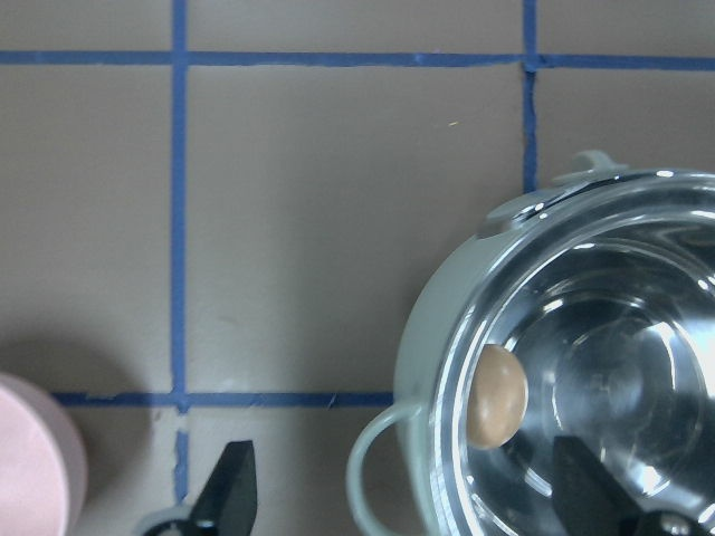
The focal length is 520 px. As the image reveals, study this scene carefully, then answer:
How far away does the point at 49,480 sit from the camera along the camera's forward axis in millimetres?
339

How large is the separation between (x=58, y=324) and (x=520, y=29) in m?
0.383

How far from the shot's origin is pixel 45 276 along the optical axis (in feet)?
1.167

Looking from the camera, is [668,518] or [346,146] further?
[346,146]

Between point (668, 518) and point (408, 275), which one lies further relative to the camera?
point (408, 275)

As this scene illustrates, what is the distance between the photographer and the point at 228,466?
0.432ft

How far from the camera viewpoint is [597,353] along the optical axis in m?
0.335

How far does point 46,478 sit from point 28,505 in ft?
0.067

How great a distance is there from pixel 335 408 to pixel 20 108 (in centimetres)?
30.2

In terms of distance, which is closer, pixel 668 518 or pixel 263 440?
pixel 668 518

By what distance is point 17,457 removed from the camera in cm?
33.6

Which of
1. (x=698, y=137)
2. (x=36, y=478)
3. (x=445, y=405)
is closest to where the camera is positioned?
(x=445, y=405)

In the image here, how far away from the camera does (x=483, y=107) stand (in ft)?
1.199

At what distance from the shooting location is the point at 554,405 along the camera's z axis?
1.092 feet

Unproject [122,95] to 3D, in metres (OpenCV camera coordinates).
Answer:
(-0.167, -0.119, 0.359)

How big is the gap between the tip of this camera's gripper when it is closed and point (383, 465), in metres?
0.216

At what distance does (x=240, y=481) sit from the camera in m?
0.131

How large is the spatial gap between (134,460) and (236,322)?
4.63 inches

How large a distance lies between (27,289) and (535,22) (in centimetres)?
40.2

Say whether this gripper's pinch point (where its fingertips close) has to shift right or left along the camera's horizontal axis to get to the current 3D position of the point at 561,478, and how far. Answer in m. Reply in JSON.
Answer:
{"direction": "right", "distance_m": 0.043}

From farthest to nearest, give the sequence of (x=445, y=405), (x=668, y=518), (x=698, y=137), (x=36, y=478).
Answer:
(x=698, y=137), (x=36, y=478), (x=445, y=405), (x=668, y=518)

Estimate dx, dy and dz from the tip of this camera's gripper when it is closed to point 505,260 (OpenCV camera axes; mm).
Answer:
(56, -61, 84)

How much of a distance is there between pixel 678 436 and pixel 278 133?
1.093ft

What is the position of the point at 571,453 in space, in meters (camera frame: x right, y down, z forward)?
(0.055, 0.049, 0.136)

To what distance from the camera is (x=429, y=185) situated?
0.364 m

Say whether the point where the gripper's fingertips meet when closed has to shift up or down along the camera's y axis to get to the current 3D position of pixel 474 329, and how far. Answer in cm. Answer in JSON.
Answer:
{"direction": "up", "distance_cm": 2.9}

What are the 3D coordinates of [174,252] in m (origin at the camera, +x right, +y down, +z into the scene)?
(-0.130, -0.010, 0.358)
